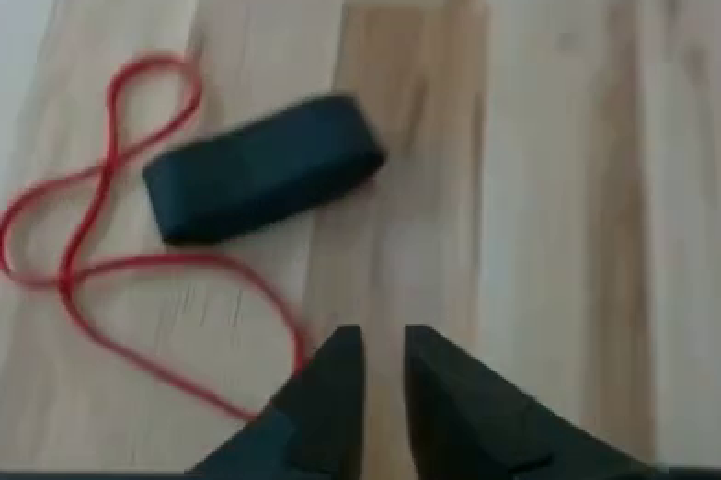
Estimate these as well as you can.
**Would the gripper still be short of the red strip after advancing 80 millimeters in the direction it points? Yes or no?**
no

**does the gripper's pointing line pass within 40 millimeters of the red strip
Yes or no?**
no

